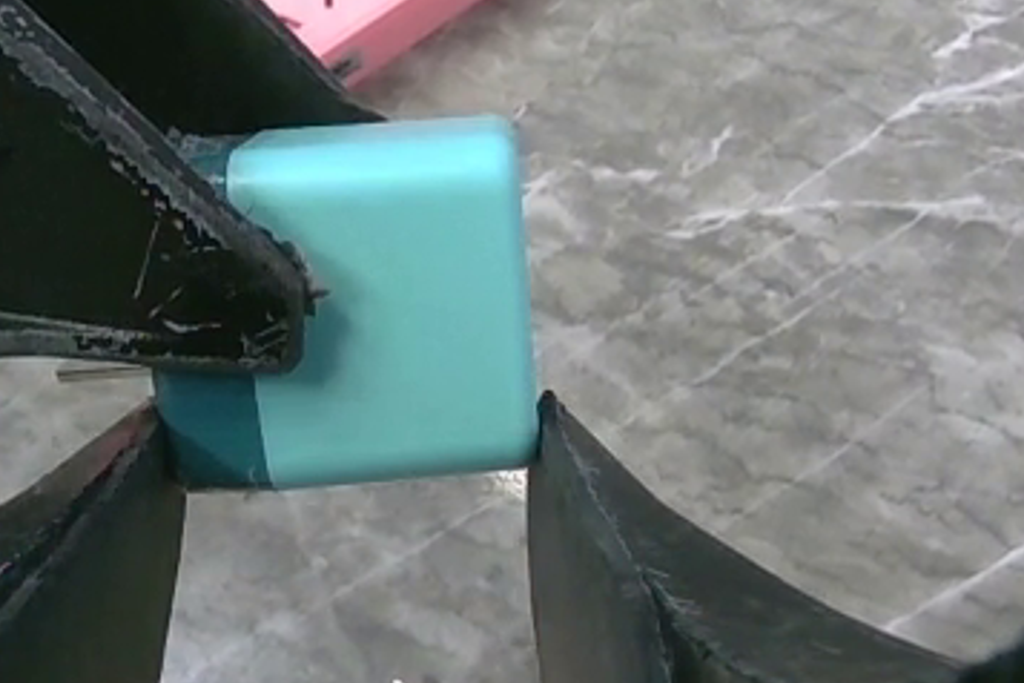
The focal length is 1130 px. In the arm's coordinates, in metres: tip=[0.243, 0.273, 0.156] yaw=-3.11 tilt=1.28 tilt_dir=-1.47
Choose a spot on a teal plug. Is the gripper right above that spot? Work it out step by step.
Teal plug: at (411, 385)
Spot straight below the gripper: (350, 432)
Error right in the image ≈ 0.012 m
Error up in the image ≈ 0.000 m
Image right, in the arm's axes = (cos(yaw), sin(yaw)) = (cos(-3.11), sin(-3.11)) = (-1.000, -0.032)
Image up, in the arm's axes = (-sin(yaw), cos(yaw)) = (0.032, -1.000)
Move = error right · image right + error up · image up = 0.012 · (-1.000, -0.032) + 0.000 · (0.032, -1.000) = (-0.012, 0.000) m
Target = tip + move = (0.243, 0.273) + (-0.012, 0.000) = (0.231, 0.273) m
Distance to move = √((-0.012)² + 0.000²) = 0.012 m
Lined up (within 0.02 m)? 0.012 < 0.02, so yes
